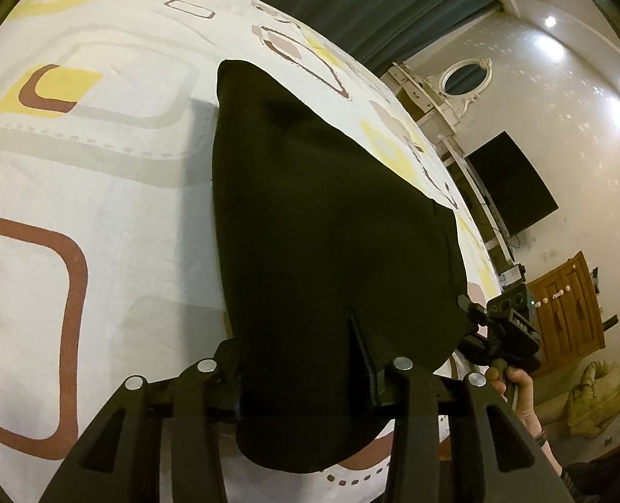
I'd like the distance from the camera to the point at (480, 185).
Around 171.3 cm.
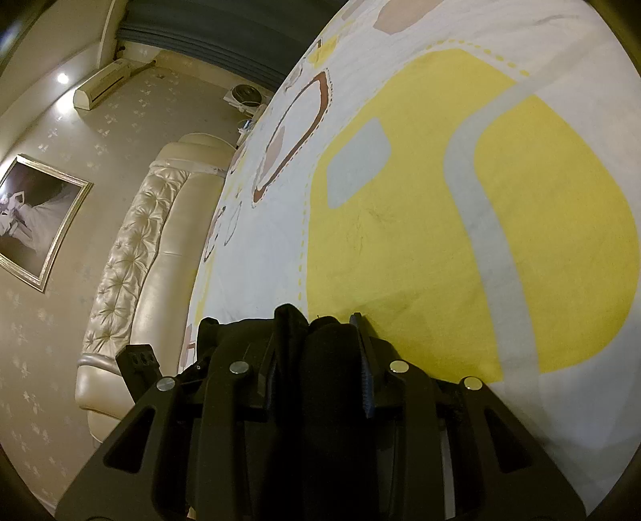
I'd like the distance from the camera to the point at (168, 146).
Around 140.0 cm.
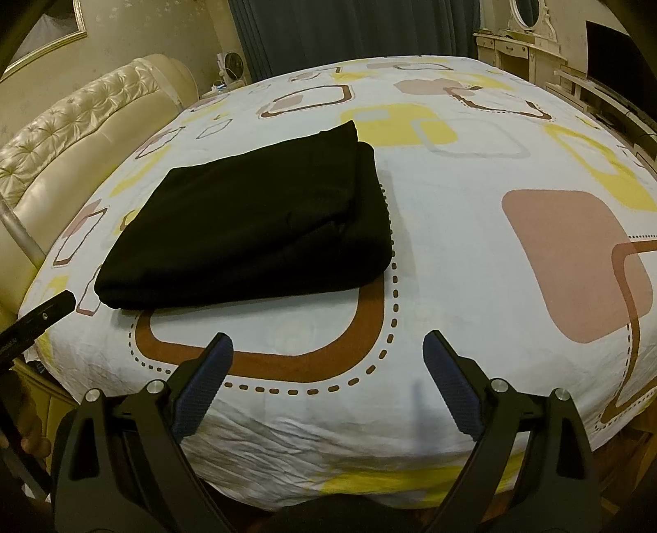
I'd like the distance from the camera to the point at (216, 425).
Around 13.3 cm.
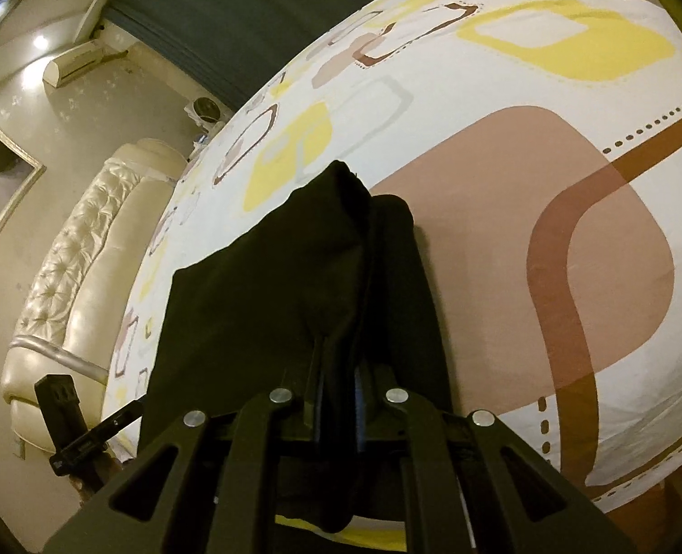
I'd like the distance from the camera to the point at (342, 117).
Around 31.4 cm.
